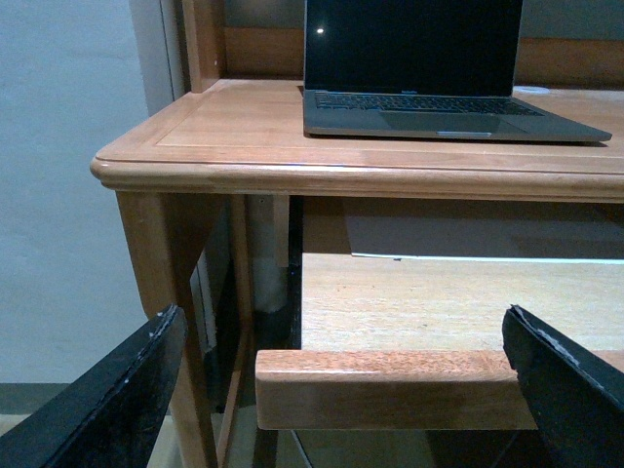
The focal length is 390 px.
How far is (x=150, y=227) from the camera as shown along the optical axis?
0.348 meters

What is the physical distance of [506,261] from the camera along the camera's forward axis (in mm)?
347

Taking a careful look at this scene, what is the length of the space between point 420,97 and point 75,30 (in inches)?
18.68

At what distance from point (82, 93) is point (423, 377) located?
1.946 feet

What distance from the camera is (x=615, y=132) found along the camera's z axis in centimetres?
44.9

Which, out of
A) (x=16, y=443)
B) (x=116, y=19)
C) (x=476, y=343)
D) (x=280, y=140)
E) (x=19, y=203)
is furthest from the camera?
(x=19, y=203)

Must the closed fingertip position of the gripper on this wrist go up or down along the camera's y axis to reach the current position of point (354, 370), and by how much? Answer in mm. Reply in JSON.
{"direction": "down", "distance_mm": 49}

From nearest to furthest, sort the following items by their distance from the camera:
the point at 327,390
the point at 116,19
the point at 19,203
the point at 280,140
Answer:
1. the point at 327,390
2. the point at 280,140
3. the point at 116,19
4. the point at 19,203

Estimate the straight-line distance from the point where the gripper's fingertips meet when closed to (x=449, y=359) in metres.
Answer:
0.141

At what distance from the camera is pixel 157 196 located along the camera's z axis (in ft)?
1.088

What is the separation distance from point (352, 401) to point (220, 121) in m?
0.335

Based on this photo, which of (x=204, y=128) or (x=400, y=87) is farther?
(x=400, y=87)

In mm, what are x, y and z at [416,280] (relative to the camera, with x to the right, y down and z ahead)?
(86, 33, 317)

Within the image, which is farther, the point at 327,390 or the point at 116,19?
the point at 116,19

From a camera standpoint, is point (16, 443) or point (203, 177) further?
point (203, 177)

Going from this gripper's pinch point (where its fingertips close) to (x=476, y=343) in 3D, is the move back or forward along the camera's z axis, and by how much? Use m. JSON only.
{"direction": "forward", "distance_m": 0.153}

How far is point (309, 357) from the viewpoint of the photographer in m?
0.216

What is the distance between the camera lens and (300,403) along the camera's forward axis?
21.4 cm

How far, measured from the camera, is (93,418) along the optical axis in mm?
65

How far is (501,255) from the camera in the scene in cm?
35.4

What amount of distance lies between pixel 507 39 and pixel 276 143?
1.374 feet

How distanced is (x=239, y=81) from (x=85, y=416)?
2.285 feet

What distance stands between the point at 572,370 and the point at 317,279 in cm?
24.1

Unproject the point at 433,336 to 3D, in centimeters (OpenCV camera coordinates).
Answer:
(8.1, 6.5, 25.9)

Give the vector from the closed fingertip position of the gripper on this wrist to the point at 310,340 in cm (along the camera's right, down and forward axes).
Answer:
(-1.0, 4.4, 15.2)

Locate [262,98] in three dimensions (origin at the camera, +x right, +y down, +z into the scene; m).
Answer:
(-0.069, -0.199, 0.550)

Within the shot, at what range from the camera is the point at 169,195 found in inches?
13.69
